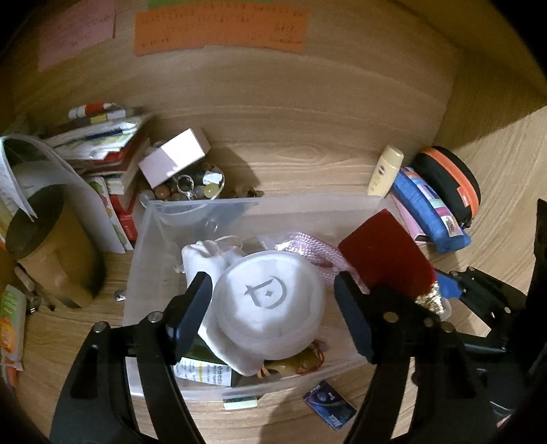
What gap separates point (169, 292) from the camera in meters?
0.175

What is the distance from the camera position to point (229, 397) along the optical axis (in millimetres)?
81

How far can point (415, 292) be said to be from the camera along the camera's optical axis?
0.109 metres

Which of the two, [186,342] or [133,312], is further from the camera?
[133,312]

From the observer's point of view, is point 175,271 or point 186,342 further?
point 175,271

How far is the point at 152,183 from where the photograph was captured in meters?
0.199

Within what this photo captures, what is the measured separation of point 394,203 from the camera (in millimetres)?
352

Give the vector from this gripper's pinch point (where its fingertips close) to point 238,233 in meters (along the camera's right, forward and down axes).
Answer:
(-0.037, 0.092, -0.022)

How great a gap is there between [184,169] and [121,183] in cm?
7.7

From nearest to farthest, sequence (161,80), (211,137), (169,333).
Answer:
1. (169,333)
2. (161,80)
3. (211,137)

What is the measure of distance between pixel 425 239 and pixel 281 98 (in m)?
0.302

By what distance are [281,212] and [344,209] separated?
73mm

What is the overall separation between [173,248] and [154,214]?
0.054 m

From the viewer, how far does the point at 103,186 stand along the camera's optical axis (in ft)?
0.498

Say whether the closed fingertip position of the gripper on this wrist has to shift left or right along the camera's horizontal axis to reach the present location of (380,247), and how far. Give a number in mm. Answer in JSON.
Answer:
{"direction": "right", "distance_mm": 73}

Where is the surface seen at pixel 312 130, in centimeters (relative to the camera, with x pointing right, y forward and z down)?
(5.7, 28.2, -13.1)

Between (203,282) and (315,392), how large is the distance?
0.462 feet

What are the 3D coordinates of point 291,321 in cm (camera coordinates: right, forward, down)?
(0.9, 9.9, 5.1)

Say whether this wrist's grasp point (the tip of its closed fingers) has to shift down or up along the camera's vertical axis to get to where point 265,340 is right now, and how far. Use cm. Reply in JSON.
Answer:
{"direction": "down", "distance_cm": 2.5}

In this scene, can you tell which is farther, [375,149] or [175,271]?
[375,149]

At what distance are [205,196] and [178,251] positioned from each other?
69 millimetres

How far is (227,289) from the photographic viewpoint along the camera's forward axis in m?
0.116

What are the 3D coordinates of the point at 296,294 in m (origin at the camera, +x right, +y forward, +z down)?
(0.012, 0.109, 0.040)

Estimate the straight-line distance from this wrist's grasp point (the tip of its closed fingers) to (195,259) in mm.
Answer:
57

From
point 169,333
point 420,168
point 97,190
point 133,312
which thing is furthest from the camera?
point 420,168

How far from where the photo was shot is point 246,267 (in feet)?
0.410

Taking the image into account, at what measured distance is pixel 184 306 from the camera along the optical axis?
81 millimetres
